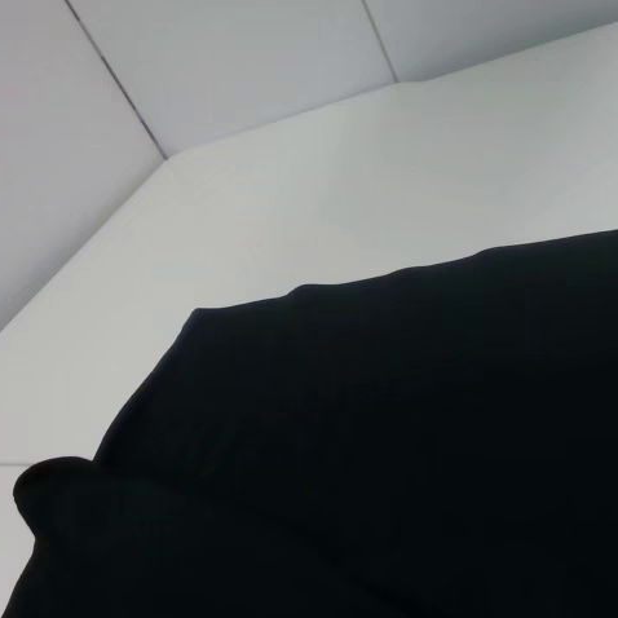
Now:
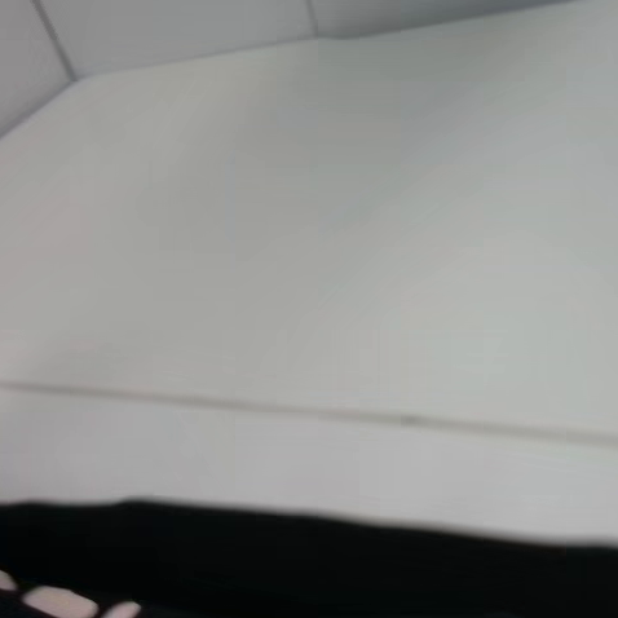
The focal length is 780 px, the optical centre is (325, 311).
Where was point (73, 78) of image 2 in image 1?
[164, 156]
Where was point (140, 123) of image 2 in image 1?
[235, 191]
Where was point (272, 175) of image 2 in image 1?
[374, 227]
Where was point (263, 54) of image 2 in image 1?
[344, 107]
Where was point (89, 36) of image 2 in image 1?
[177, 115]
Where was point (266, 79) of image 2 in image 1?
[352, 131]
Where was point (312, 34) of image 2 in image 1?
[391, 80]
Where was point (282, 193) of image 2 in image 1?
[388, 244]
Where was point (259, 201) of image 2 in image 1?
[366, 255]
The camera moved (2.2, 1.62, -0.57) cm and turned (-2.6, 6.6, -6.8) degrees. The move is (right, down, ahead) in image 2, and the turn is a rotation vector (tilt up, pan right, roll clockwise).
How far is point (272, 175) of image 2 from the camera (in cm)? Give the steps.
In image 1: (374, 227)
Lens distortion: small
Corrected for the turn = (374, 227) rotated by (2.6, -6.6, 6.8) degrees = (296, 192)
Disparity in x = 296 − 272 = 24 px
Pixels from centre = 296 − 325 = -29 px
Depth = (focal length × move right − pixels from centre × move ahead) ÷ disparity = (780 × 2.2 − (-29) × (-0.57)) ÷ 24 = (1716 − 16.53) ÷ 24 = 1699.47 ÷ 24 = 70.8 cm
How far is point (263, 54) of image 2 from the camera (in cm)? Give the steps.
In image 1: (344, 107)
Lens distortion: small
Corrected for the turn = (344, 107) rotated by (2.6, -6.6, 6.8) degrees = (280, 67)
Disparity in x = 280 − 263 = 17 px
Pixels from centre = 280 − 325 = -45 px
Depth = (focal length × move right − pixels from centre × move ahead) ÷ disparity = (780 × 2.2 − (-45) × (-0.57)) ÷ 17 = (1716 − 25.65) ÷ 17 = 1690.35 ÷ 17 = 99.4 cm
